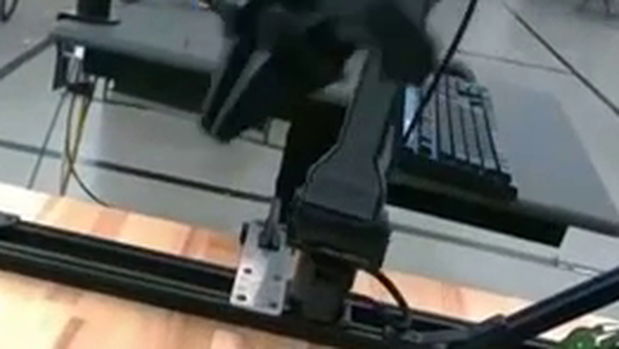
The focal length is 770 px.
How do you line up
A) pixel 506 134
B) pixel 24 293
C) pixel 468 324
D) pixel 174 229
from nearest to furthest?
pixel 24 293
pixel 468 324
pixel 174 229
pixel 506 134

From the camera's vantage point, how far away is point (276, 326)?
28.69 inches

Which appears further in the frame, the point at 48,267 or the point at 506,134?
the point at 506,134

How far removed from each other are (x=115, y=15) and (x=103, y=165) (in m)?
2.000

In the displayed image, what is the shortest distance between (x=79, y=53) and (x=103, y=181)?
6.303 feet

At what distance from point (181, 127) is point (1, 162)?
0.977 metres

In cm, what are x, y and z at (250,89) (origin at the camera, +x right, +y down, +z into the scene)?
(-3.5, -4.7, 43.6)

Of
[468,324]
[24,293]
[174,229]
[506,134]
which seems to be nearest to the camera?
[24,293]

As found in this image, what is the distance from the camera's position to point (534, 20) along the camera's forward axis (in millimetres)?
5775

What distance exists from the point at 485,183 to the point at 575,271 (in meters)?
2.108

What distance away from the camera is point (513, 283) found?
2752 mm

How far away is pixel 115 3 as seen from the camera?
1.160 metres

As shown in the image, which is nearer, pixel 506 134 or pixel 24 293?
pixel 24 293

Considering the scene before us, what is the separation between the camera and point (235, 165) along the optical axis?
10.810 feet

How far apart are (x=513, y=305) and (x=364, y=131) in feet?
1.014

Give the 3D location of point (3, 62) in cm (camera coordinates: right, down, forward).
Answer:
(-152.6, -56.1, 370.6)

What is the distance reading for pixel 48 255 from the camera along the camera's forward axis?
28.75 inches

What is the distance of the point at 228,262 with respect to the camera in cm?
81.4

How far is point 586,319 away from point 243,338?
326 mm

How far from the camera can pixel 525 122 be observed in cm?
127.5

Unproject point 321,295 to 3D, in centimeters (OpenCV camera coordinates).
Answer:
(0.8, 11.4, 72.8)

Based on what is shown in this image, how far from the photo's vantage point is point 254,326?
2.382 feet
